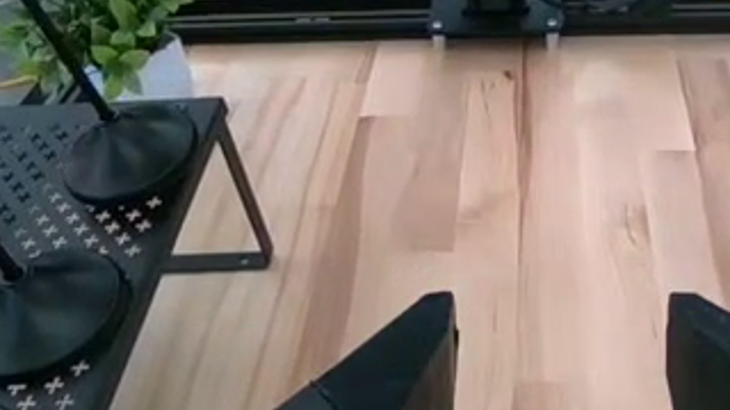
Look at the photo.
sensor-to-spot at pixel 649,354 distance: 43 centimeters
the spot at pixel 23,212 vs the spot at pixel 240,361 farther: the spot at pixel 240,361
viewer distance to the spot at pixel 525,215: 53 centimeters
